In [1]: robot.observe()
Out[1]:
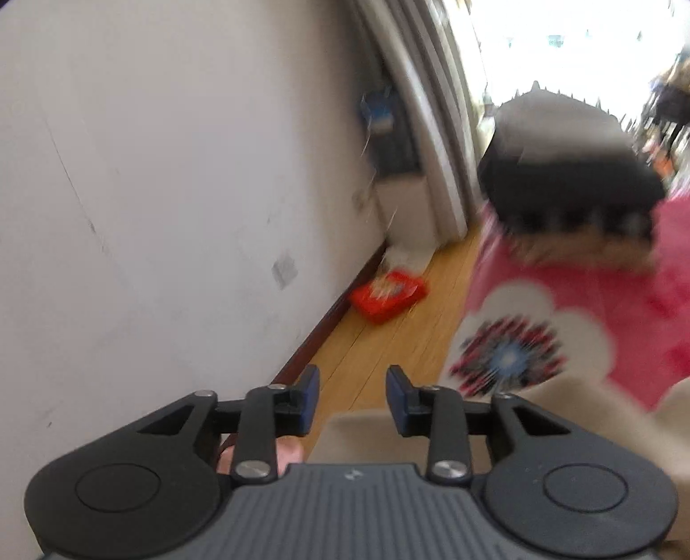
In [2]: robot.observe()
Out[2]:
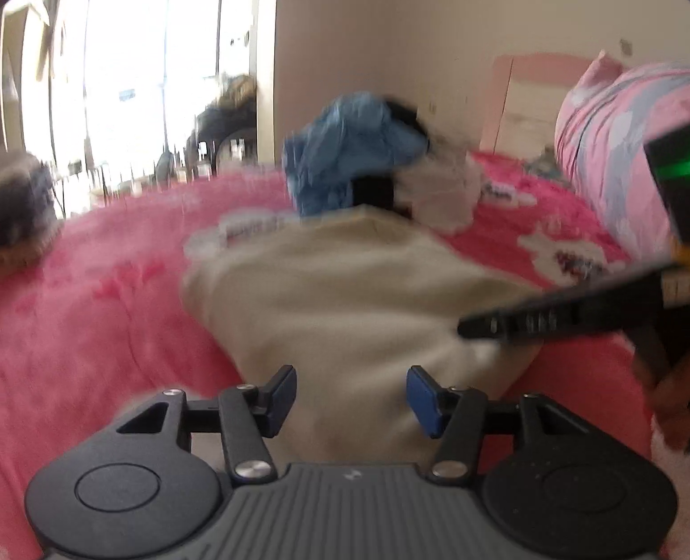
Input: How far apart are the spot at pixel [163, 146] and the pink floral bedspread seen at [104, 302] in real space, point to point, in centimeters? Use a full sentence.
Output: The distance separating the spot at pixel [163, 146] and the pink floral bedspread seen at [104, 302] is roughly 313.0 centimetres.
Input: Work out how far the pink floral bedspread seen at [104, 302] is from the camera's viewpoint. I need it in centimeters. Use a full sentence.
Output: The scene depth at the pink floral bedspread seen at [104, 302] is 31.4 centimetres.
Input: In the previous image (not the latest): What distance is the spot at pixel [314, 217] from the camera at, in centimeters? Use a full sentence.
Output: The estimated depth of the spot at pixel [314, 217] from the camera is 123.5 centimetres.
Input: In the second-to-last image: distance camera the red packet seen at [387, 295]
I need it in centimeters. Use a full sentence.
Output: From where the picture was taken, the red packet seen at [387, 295] is about 132.4 centimetres away.
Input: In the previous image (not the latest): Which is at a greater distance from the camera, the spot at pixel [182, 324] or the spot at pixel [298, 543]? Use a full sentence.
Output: Measured from the camera, the farther of the spot at pixel [182, 324] and the spot at pixel [298, 543] is the spot at pixel [182, 324].
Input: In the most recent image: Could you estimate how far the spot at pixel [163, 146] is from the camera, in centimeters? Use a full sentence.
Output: In camera coordinates, the spot at pixel [163, 146] has a depth of 272.0 centimetres.
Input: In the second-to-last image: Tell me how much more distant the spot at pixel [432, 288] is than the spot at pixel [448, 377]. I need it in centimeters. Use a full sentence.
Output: Behind the spot at pixel [448, 377], at a greater camera distance, sits the spot at pixel [432, 288], by 102.9 centimetres.
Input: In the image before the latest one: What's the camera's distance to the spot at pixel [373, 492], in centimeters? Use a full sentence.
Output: The spot at pixel [373, 492] has a depth from the camera of 5.2 centimetres.
